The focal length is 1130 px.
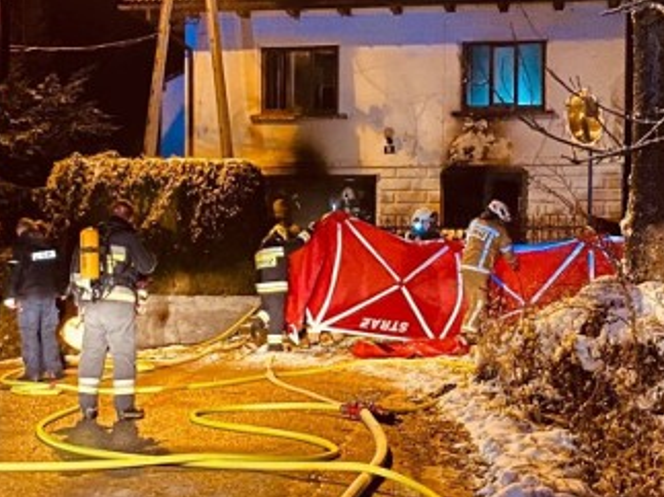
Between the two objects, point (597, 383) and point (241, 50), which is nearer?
point (597, 383)

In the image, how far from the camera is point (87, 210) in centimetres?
1688

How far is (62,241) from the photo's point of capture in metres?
16.9

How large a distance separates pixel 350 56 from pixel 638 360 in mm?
16823

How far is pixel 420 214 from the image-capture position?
15.7 metres

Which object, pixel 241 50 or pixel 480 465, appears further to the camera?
pixel 241 50

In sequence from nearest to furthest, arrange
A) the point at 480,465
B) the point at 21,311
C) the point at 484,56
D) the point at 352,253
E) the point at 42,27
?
the point at 480,465 < the point at 21,311 < the point at 352,253 < the point at 484,56 < the point at 42,27

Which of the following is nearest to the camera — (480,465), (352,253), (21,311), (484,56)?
(480,465)

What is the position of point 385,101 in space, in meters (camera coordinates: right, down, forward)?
(1.14, -3.10, 23.94)

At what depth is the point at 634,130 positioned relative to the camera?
11.2 metres

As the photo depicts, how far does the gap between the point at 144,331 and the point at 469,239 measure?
191 inches

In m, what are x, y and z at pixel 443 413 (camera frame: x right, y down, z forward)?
(0.95, 1.41, 9.54)

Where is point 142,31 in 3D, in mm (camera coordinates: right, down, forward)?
(-5729, -6613, 35430)

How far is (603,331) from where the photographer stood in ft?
29.8

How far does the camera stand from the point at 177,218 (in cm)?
1606

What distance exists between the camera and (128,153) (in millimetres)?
34478

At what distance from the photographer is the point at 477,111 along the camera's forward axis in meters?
23.4

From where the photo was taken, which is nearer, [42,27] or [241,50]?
[241,50]

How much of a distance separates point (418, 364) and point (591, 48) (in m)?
12.1

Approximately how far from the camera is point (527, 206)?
75.0 feet

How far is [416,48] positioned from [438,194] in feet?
10.1

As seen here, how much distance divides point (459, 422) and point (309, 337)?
5.55 meters

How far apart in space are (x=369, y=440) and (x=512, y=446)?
4.30ft
